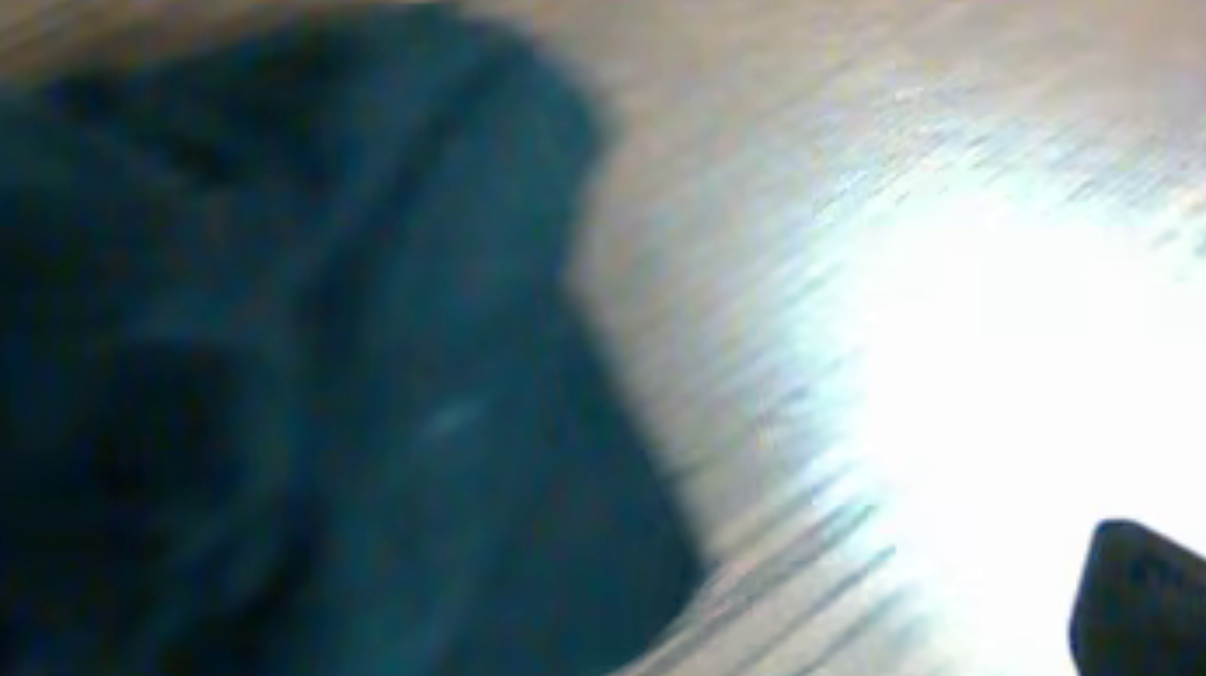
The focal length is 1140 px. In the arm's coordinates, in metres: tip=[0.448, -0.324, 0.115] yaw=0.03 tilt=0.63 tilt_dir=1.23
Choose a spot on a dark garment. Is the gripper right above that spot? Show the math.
Dark garment: at (127, 325)
Going straight down, the gripper lands at: (394, 472)
Gap right in the image ≈ -0.039 m
Gap up in the image ≈ 0.021 m
Image right, in the arm's axes = (cos(yaw), sin(yaw)) = (cos(0.03), sin(0.03)) = (1.000, 0.030)
Image up, in the arm's axes = (-sin(yaw), cos(yaw)) = (-0.030, 1.000)
Move = gap right × image right + gap up × image up = -0.039 × (1.000, 0.030) + 0.021 × (-0.030, 1.000) = (-0.040, 0.020) m
Goal = tip + move = (0.448, -0.324) + (-0.040, 0.020) = (0.408, -0.304) m
Distance to move = √((-0.040)² + 0.020²) = 0.045 m
Lined up (within 0.02 m)? 0.045 ≥ 0.02, so no
